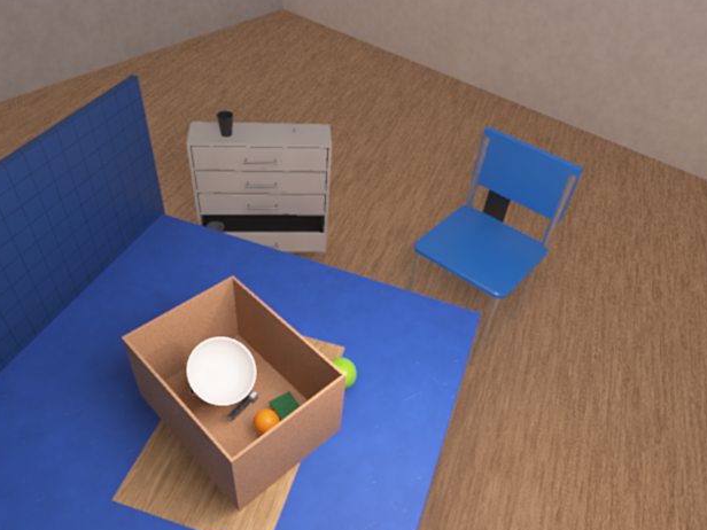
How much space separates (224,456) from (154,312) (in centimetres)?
65.3

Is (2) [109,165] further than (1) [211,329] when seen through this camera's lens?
Yes

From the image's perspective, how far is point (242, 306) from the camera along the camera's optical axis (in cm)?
142.1

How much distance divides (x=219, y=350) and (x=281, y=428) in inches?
11.86

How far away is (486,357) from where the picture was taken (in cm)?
255.7

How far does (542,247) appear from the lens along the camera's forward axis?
2.43 metres

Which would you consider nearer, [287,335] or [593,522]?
[287,335]

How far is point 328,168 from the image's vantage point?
2.64 m

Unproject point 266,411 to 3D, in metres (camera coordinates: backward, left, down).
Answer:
(-1.295, 0.201, 0.340)

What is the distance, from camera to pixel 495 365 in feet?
8.29

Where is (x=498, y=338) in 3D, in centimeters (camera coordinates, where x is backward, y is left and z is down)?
(-264.4, -67.5, 34.6)

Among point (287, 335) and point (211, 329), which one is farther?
point (211, 329)

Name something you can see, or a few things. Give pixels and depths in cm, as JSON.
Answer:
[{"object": "bowl", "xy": [222, 371], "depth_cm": 131.8}, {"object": "bolt", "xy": [242, 405], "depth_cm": 134.3}]

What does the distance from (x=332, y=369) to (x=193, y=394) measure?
356mm

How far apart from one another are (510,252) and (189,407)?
1.53 m

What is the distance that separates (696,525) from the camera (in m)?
2.05

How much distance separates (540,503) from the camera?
2068 mm

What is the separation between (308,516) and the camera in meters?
1.19
